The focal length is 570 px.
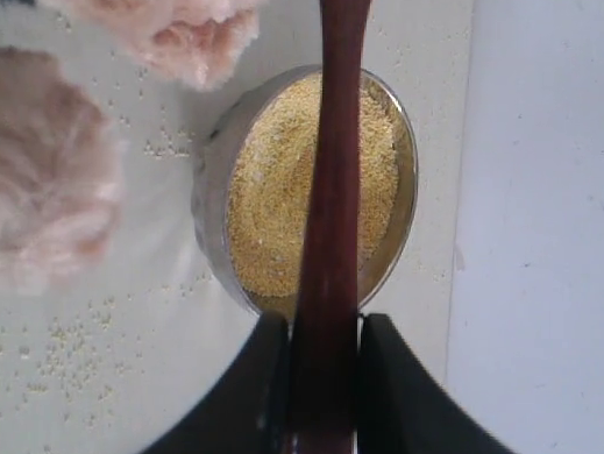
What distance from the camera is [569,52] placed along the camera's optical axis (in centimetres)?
39.9

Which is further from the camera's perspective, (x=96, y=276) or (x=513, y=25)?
(x=513, y=25)

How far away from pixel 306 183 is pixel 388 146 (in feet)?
0.178

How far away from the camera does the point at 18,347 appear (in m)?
0.272

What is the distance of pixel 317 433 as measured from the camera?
4.05 inches

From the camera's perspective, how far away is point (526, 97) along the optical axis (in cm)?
43.1

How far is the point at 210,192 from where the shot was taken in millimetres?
255

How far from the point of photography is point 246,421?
0.258ft

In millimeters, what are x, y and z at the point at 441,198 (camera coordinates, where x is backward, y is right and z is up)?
(-479, 118, 24)

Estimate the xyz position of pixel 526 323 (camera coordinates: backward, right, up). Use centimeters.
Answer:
(-47.1, 18.5, -7.9)

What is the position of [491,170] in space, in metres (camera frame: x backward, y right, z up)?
(-0.467, 0.157, 0.047)

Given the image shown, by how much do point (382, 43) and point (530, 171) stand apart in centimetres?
15.8

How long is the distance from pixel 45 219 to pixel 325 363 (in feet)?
0.177

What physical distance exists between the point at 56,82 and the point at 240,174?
16.7cm

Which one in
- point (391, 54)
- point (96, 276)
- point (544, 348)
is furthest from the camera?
point (544, 348)

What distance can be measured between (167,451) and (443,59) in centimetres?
41.4

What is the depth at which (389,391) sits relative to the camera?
8.7cm

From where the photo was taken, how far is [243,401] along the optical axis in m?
0.084

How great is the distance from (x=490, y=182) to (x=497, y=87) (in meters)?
0.077

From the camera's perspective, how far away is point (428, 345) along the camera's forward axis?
1.698 feet

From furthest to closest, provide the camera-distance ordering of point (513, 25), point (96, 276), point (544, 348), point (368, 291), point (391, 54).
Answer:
point (544, 348) > point (513, 25) > point (391, 54) > point (368, 291) > point (96, 276)

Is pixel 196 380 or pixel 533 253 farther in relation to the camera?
pixel 533 253

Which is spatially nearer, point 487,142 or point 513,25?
point 513,25
